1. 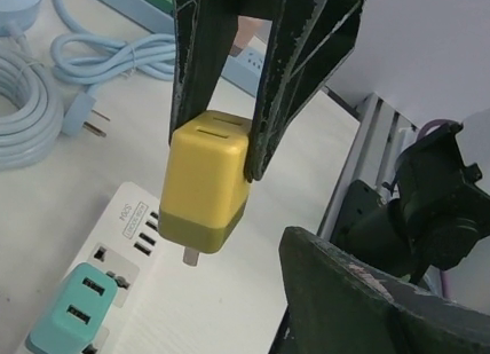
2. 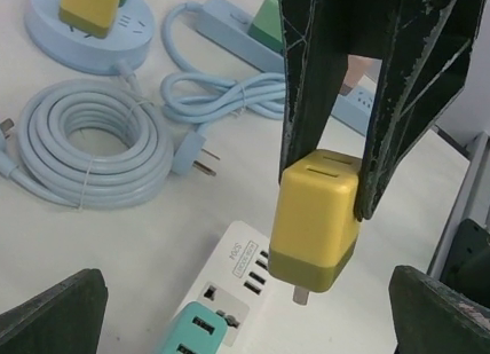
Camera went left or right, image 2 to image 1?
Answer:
Right
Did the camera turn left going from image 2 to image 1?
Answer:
No
